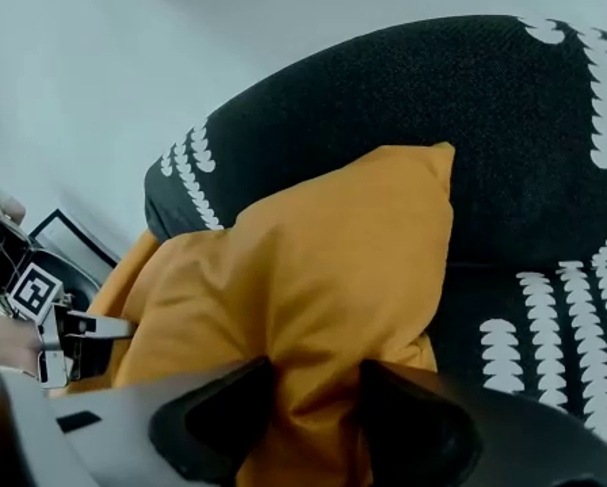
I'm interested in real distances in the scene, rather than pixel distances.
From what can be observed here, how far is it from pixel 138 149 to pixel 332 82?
0.489 m

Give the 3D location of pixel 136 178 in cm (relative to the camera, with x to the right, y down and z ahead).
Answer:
(-47.3, -18.8, 48.4)

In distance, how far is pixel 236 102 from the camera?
255 millimetres

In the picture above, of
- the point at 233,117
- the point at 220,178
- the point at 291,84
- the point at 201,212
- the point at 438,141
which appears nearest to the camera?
the point at 438,141

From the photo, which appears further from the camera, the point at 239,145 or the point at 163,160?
the point at 163,160

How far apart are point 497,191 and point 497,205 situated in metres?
0.016

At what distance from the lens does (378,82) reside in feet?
0.555

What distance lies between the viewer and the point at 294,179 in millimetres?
266

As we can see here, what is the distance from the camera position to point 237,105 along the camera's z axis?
25.5 centimetres

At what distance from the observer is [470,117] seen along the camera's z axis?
144mm

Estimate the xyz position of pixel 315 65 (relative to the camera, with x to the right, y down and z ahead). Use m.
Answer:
(0.010, -0.198, 0.189)

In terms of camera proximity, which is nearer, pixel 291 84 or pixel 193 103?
pixel 291 84

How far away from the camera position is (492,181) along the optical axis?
0.162 metres

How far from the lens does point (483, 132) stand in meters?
0.145

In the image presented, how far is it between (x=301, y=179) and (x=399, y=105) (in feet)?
0.470

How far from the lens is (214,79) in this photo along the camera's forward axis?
0.264 meters

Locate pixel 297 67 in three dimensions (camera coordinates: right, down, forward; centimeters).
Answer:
(-1.0, -20.9, 20.2)

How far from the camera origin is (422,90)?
154mm

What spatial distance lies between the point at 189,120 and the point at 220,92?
89 mm

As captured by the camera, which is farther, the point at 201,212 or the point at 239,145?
the point at 201,212

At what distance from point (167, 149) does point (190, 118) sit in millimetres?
95

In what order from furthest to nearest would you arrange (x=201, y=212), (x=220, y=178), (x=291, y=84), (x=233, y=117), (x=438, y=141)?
(x=201, y=212) > (x=220, y=178) > (x=233, y=117) > (x=291, y=84) > (x=438, y=141)

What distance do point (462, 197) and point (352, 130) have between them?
0.142 m
